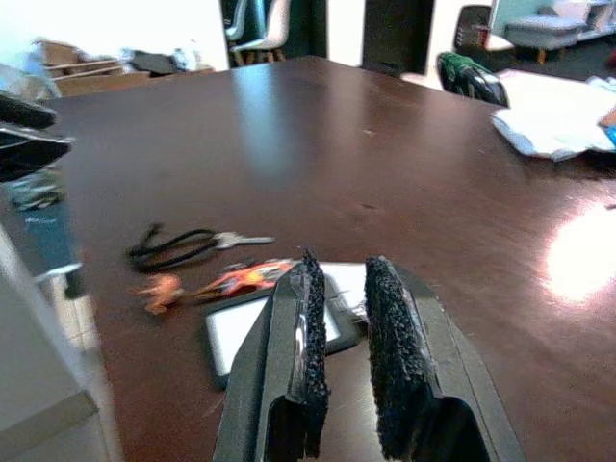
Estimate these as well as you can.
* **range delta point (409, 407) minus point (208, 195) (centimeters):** -37
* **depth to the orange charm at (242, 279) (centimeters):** 30
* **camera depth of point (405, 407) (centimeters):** 7
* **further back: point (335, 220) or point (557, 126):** point (557, 126)
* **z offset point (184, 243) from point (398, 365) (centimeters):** 28
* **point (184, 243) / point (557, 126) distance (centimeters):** 47
